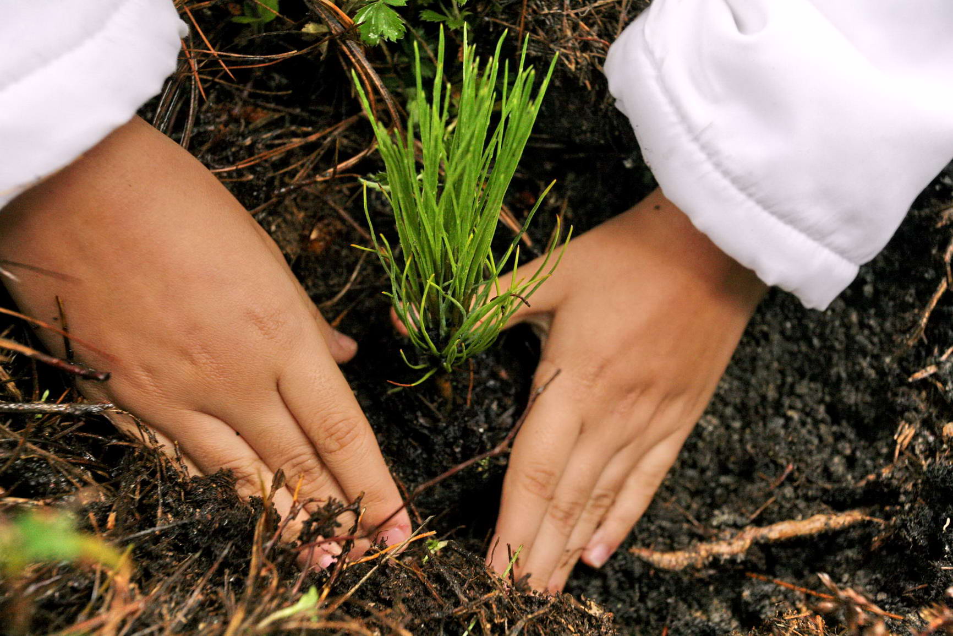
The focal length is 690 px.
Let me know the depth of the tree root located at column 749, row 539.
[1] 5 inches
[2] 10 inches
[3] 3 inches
2
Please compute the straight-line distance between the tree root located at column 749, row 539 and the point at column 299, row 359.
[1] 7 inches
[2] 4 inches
1
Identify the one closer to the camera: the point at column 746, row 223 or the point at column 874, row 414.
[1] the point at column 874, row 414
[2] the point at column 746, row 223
2
